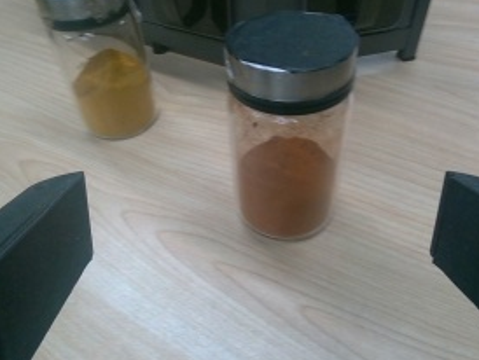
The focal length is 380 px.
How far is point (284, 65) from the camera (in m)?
0.141
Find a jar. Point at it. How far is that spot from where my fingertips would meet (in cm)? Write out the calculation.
Where the fingertips would meet: pixel (258, 183), depth ~ 11.2 cm
Jar: pixel (292, 49), depth ~ 14.8 cm
Forward = object depth - fingertip depth = 14.8 - 11.2 = 3.6 cm
Right of the fingertips ~ 1.6 cm
Down from the fingertips ~ -5.0 cm
Total distance = sqrt(forward**2 + right**2 + down**2) = sqrt(3.6**2 + 1.6**2 + (-5.0)**2) = 6.4 cm
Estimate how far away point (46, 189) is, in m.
0.081
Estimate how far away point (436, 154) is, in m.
0.251
